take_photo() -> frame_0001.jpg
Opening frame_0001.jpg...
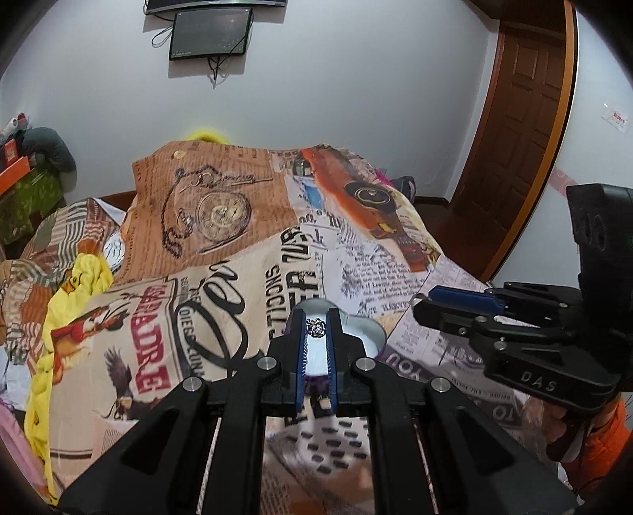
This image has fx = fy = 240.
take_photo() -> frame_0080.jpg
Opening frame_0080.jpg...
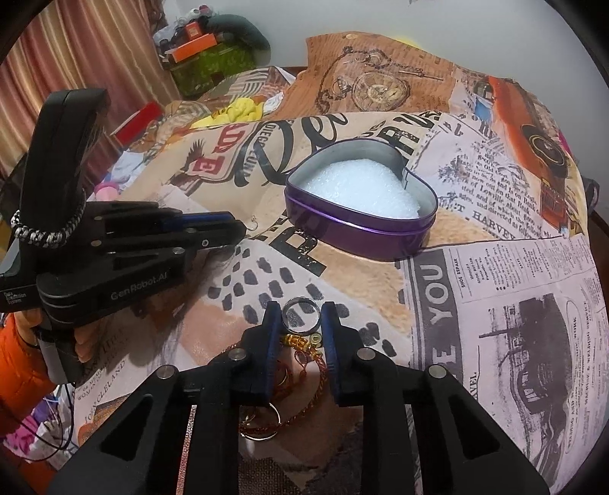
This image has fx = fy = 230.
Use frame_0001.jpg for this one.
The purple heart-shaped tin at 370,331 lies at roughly 23.8 centimetres from the camera.
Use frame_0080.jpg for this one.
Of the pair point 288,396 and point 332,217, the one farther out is point 332,217.
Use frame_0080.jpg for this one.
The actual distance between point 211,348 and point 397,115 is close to 30.4 centimetres.
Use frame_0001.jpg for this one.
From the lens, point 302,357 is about 8.4 centimetres away.
